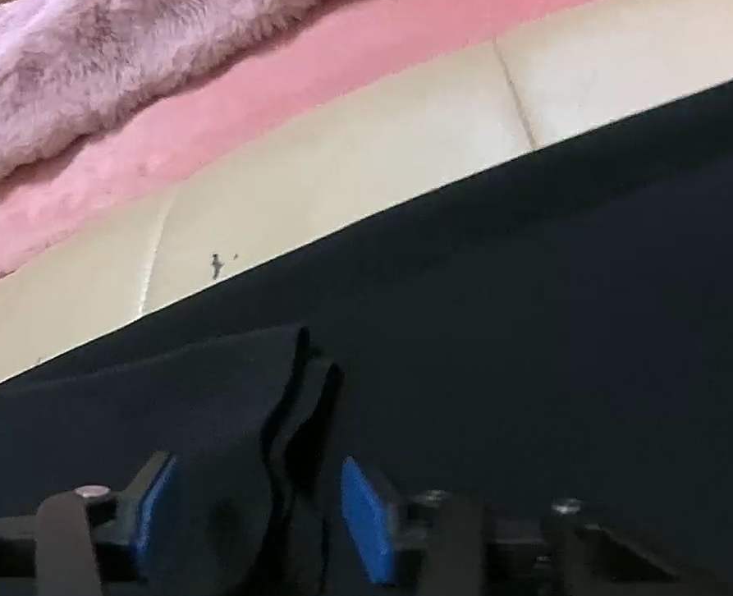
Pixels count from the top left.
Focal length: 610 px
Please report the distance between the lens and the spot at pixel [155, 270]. approx. 12.1 in
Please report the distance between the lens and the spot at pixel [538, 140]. approx. 8.8 in
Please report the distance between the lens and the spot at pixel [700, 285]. approx. 5.9 in
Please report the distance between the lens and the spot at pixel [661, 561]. approx. 2.9 in
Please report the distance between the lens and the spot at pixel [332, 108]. approx. 12.1 in
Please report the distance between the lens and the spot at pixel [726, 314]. approx. 5.6 in
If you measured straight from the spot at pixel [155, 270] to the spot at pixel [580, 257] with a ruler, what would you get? approx. 8.6 in
